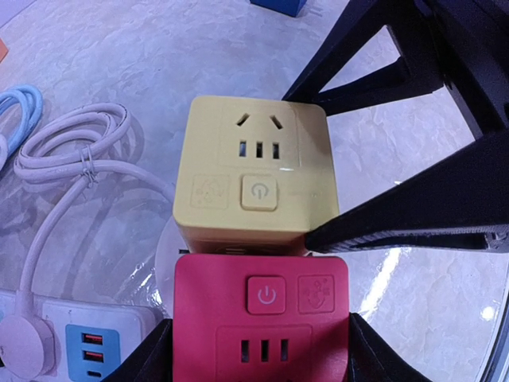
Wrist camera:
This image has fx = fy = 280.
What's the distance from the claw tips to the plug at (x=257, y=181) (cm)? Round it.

5 cm

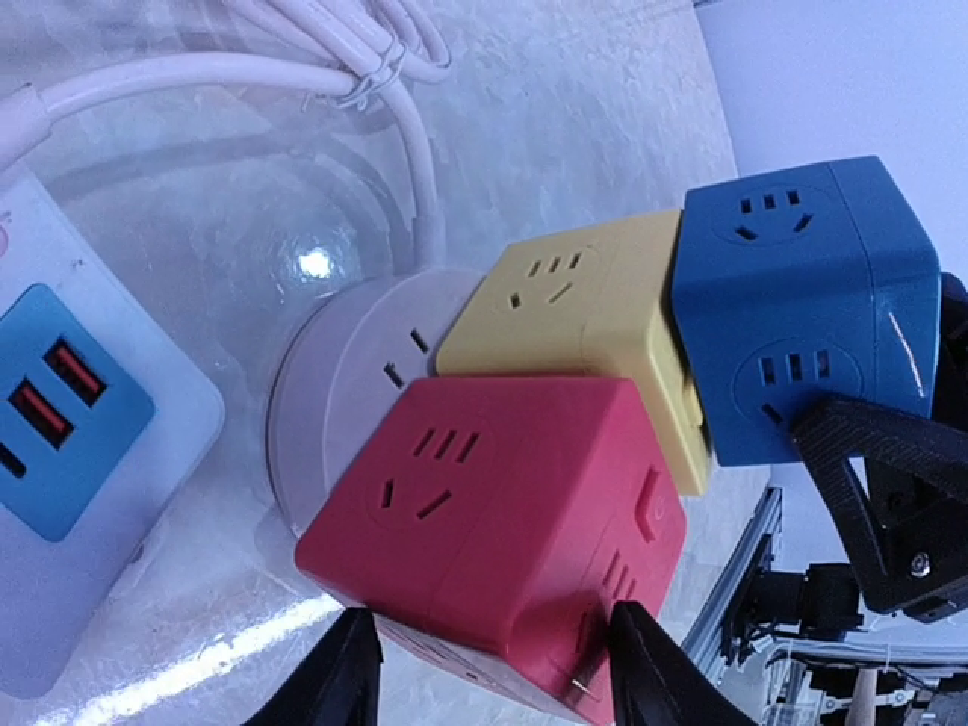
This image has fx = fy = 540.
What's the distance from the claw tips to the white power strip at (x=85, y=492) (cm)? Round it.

8 cm

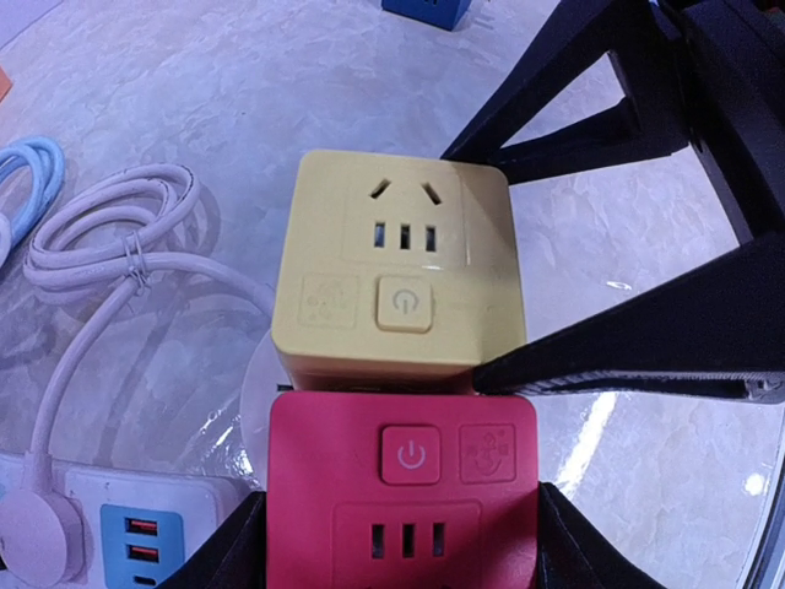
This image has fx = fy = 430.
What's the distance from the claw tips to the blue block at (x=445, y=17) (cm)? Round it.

31 cm

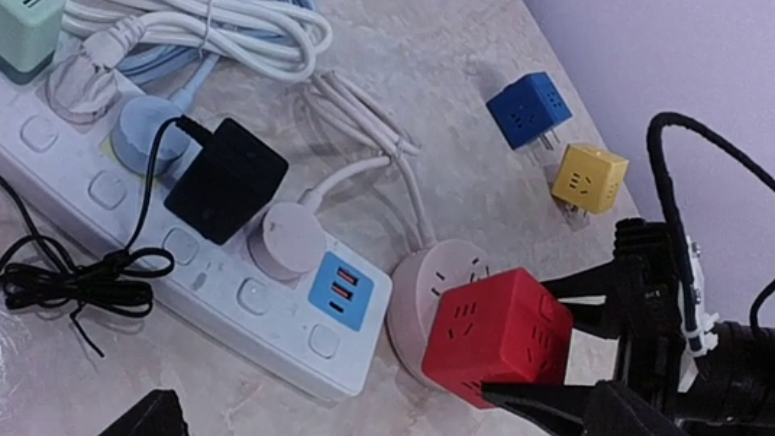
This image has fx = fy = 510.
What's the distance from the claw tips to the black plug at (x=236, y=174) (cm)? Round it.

13 cm

